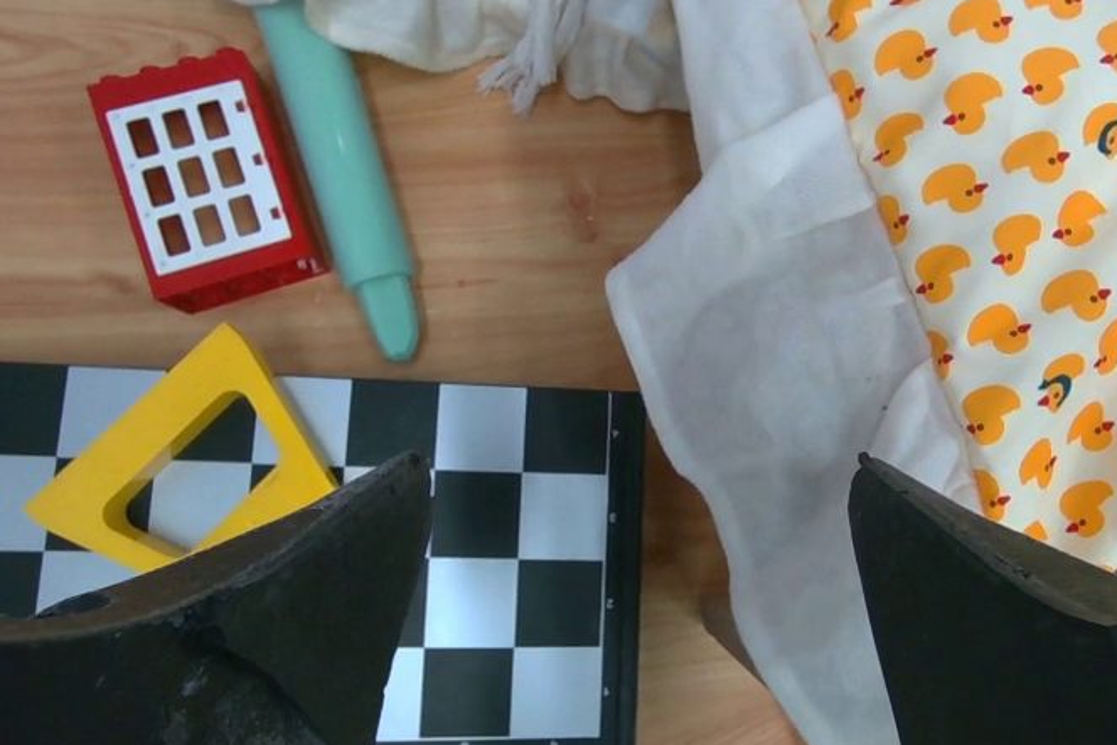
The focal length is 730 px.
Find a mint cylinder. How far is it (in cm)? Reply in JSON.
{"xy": [341, 176], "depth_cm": 31.2}
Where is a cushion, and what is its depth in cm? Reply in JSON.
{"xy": [1099, 176], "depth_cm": 19.9}
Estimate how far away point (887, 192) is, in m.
0.21
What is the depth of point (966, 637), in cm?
9.6
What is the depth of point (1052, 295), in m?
0.20
